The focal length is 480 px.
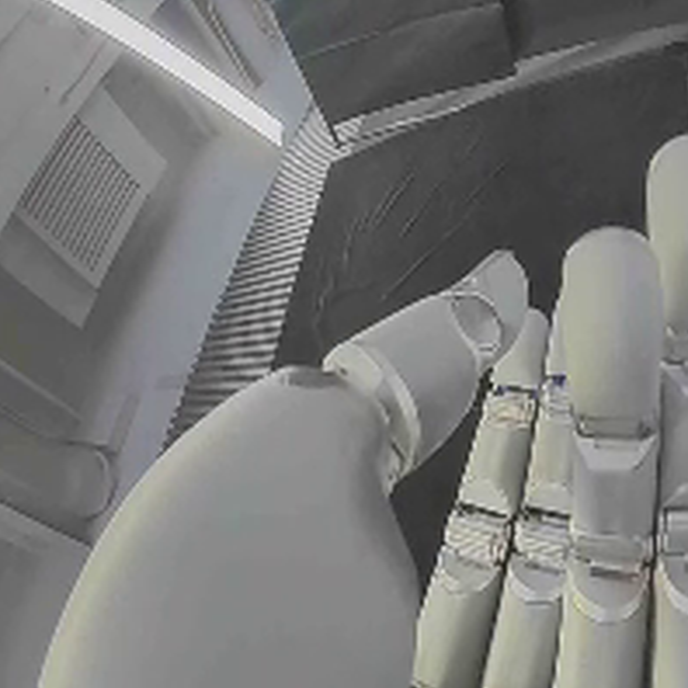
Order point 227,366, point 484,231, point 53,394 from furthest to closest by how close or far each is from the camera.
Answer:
point 53,394 > point 227,366 > point 484,231

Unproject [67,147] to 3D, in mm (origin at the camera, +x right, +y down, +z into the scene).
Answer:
(-1121, -665, 1713)

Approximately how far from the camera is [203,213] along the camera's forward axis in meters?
2.185

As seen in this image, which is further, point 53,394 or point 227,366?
point 53,394

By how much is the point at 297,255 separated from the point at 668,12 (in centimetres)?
112.3

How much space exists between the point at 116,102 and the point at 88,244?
0.531 meters

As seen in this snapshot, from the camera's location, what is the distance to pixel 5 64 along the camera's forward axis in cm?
148.8

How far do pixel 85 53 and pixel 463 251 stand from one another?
1692 millimetres

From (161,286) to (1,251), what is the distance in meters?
0.683

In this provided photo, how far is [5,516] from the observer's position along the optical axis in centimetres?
139.4

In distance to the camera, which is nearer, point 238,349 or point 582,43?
point 582,43

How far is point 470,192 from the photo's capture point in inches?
41.62

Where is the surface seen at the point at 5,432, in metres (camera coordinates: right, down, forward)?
(-1.251, 0.216, 1.477)

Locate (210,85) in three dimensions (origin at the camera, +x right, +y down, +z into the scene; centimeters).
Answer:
(-50.3, -78.2, 166.2)

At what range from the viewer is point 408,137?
4.366ft

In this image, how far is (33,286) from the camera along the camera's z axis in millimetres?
1614

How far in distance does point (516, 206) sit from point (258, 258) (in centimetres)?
85.2

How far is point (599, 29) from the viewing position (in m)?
1.004

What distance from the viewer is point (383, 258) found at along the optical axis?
1.128 m

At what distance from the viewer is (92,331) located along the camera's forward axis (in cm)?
177.3

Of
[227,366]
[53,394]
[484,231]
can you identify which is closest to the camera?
[484,231]

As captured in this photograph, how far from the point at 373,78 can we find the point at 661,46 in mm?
804

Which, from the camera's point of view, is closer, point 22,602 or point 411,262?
point 411,262
